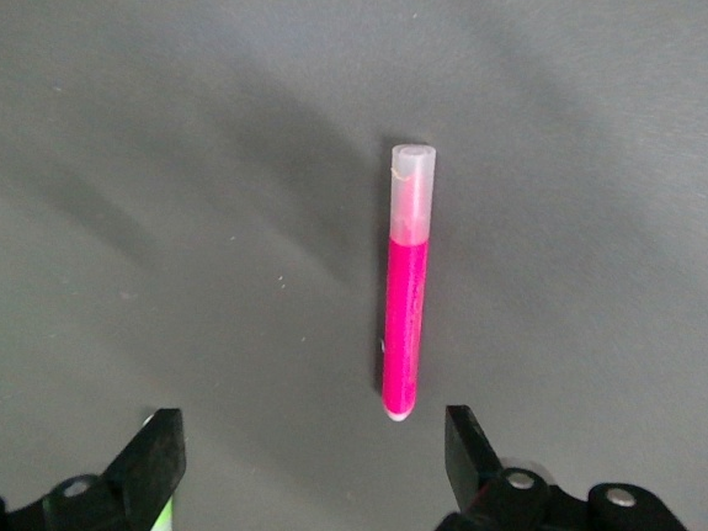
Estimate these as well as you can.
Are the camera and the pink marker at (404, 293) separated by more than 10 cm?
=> Yes.
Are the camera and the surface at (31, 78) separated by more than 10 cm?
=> Yes.
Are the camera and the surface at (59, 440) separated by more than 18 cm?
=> Yes.
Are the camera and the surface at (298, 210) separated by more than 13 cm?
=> Yes.
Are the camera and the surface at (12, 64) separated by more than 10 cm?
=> Yes.
